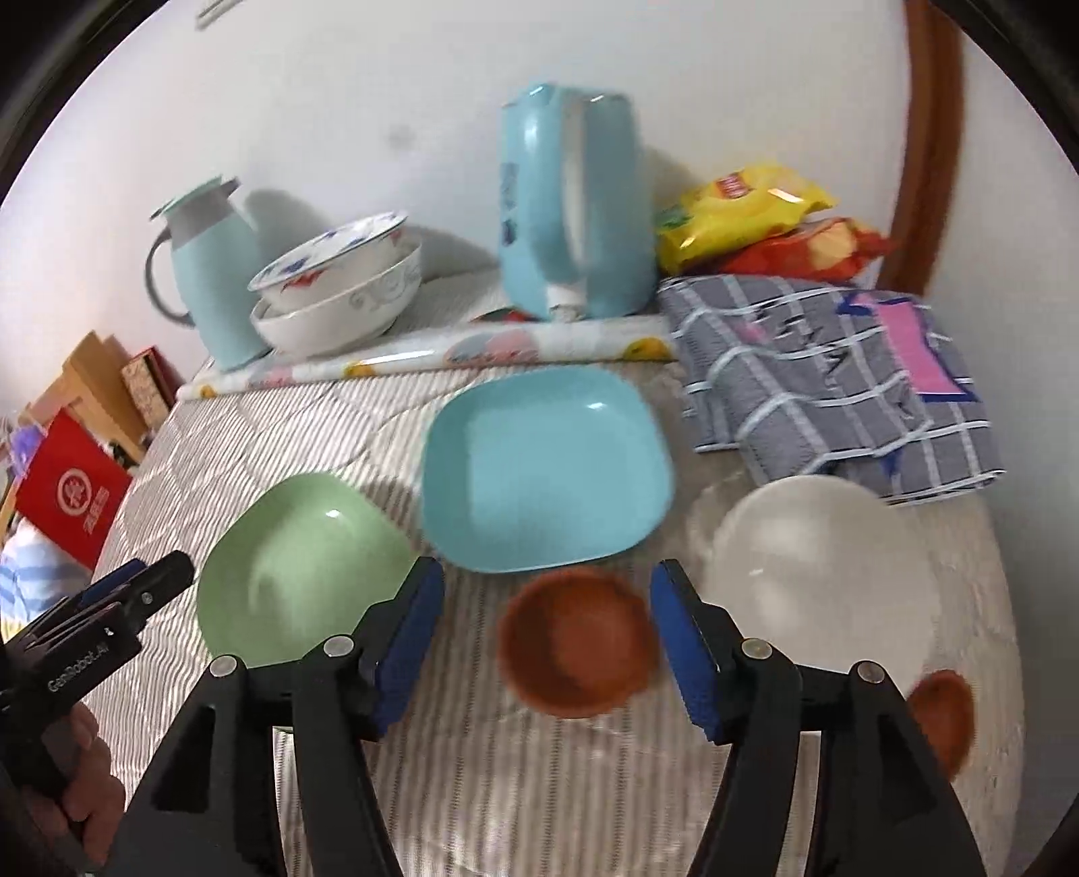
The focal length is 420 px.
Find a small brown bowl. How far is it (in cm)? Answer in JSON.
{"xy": [578, 647], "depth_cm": 19.1}
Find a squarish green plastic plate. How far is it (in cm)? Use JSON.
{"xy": [297, 571], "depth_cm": 22.3}
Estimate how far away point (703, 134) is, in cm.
31.6
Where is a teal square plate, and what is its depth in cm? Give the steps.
Position in the image: (548, 467)
Opposite edges: (421, 488), (666, 448)
Size in pixels = √((666 - 421)² + (488 - 448)²) = 248 px
True size ≈ 14.4 cm
Distance from the camera = focal length × true size / size in pixels = 420 × 14.4 / 248 = 24.4 cm
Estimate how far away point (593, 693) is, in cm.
16.6
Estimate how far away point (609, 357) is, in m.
0.313
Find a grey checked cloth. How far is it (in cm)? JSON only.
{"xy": [810, 376], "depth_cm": 23.4}
